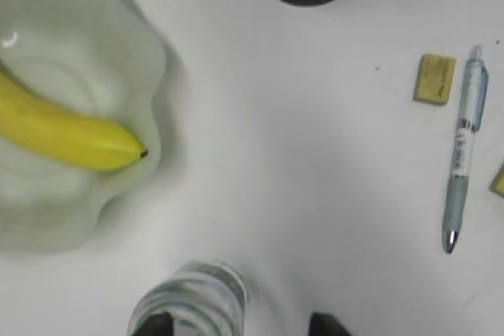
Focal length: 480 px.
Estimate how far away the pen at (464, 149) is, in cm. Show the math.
True size ≈ 14.4 cm
Endpoints: (450, 252), (480, 46)
Size in pixels = √((480 − 450)² + (252 − 46)²) = 208 px
Distance from the camera = focal length × true size / size in pixels = 480 × 14.4 / 208 = 33.2 cm
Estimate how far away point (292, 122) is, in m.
0.346
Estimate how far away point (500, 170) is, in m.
0.337
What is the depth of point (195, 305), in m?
0.224
